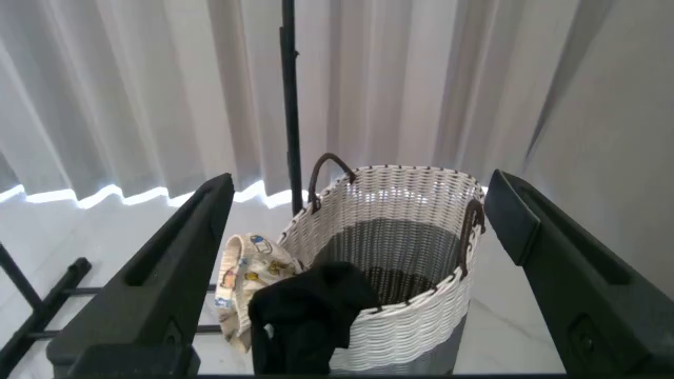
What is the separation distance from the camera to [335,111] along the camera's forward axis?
1.208 meters

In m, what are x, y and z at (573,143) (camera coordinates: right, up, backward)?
(0.840, 0.167, -1.189)

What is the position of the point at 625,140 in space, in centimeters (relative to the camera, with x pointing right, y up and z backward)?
(87.0, 15.2, -100.9)

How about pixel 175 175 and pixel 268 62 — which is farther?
pixel 175 175

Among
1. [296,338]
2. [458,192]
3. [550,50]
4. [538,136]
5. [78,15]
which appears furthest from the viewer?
[538,136]

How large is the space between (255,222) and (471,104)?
914 mm

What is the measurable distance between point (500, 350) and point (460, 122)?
2.581ft

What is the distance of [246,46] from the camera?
107.3 centimetres

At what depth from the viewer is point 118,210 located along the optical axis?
4.236 feet

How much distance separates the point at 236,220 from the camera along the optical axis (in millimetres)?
1276

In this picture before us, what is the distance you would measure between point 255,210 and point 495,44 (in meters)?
1.047

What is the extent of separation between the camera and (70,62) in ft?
3.572

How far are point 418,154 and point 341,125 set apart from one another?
0.332m

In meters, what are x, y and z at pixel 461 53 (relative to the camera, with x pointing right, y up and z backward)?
(0.428, 0.469, -1.148)

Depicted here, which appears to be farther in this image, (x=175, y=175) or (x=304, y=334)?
(x=175, y=175)

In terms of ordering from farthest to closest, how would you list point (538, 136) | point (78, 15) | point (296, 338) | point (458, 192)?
point (538, 136), point (78, 15), point (458, 192), point (296, 338)

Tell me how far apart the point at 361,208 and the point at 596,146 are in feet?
2.854

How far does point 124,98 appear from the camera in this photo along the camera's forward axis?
116.1 cm

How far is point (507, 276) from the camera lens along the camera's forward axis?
1117mm

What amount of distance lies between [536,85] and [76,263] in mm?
1664

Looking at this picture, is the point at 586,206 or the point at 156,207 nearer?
the point at 586,206

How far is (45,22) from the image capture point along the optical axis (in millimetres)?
1022

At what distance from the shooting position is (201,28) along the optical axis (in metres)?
1.045
